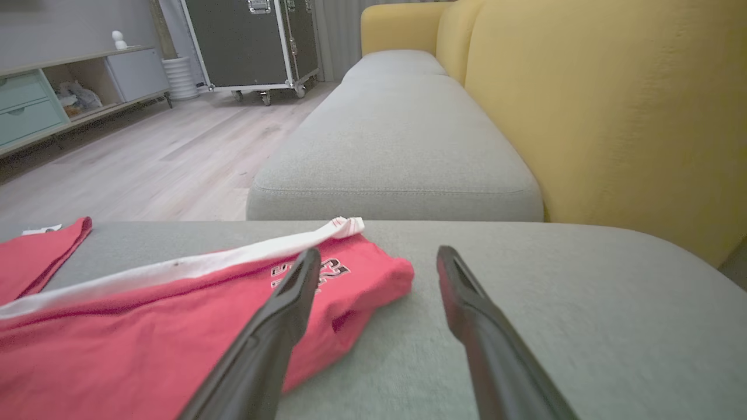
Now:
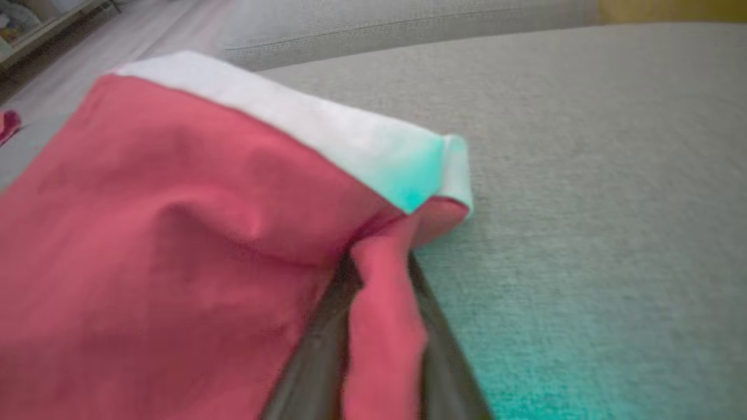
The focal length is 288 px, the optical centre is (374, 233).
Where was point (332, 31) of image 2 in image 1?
[343, 190]
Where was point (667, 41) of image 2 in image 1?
[560, 253]
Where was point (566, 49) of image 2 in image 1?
[490, 253]
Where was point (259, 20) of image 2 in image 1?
[291, 172]
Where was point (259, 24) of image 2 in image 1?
[290, 175]
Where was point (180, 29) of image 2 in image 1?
[220, 133]
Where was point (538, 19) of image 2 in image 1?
[493, 201]
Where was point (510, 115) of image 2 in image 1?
[441, 307]
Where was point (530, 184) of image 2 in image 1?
[441, 363]
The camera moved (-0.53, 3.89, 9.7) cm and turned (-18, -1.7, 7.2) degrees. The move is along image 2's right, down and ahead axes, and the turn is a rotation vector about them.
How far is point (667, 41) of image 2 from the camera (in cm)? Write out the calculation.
Match in image 1: (560, 253)
Lens distortion: too large to triangulate
Depth ≈ 19.1 cm
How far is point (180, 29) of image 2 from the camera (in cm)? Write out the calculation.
Match in image 1: (220, 133)
Lens distortion: too large to triangulate
Depth ≈ 151.8 cm
